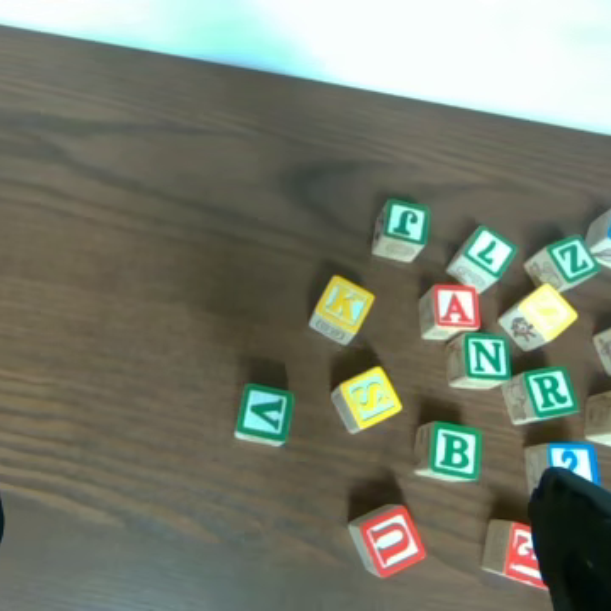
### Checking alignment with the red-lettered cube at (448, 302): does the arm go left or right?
My answer: right.

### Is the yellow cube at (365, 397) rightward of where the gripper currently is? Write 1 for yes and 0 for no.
1

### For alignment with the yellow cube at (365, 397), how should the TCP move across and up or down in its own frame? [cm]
The gripper should go 6.3 centimetres right and 12.6 centimetres down.

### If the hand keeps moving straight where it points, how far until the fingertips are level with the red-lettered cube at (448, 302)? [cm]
I'd say 25.3 centimetres.

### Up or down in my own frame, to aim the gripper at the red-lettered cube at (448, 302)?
Go down.

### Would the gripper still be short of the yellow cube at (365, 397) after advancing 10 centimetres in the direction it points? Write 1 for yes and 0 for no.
1

